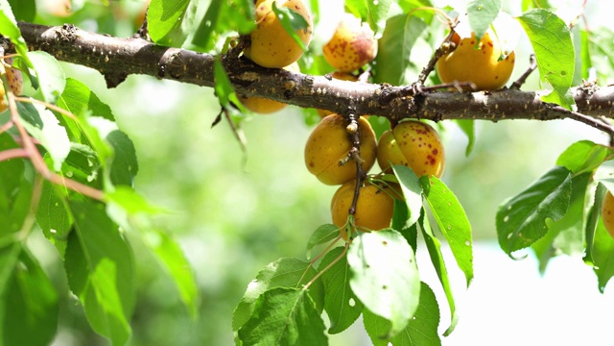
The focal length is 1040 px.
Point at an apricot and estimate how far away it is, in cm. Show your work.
Position in the image: (477, 62)
Opposite edges: (437, 61), (513, 64)
Apparent size = sqrt((513 - 437)^2 + (64 - 61)^2) = 76 px
Actual size ≈ 4.7 cm
Depth = focal length * actual size / apparent size = 1040 * 4.7 / 76 = 64.3 cm
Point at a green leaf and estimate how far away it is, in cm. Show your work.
Position in the image: (439, 268)
Opposite edges: (423, 212), (453, 330)
Apparent size = sqrt((453 - 423)^2 + (330 - 212)^2) = 122 px
Actual size ≈ 6.5 cm
Depth = focal length * actual size / apparent size = 1040 * 6.5 / 122 = 55.4 cm
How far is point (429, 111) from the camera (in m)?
0.618
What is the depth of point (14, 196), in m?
0.461
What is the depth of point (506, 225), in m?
0.651
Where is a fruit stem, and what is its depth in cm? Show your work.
Position in the image: (356, 158)
Opposite edges: (354, 113), (355, 213)
Apparent size = sqrt((355 - 354)^2 + (213 - 113)^2) = 100 px
Actual size ≈ 5.7 cm
Depth = focal length * actual size / apparent size = 1040 * 5.7 / 100 = 59.3 cm
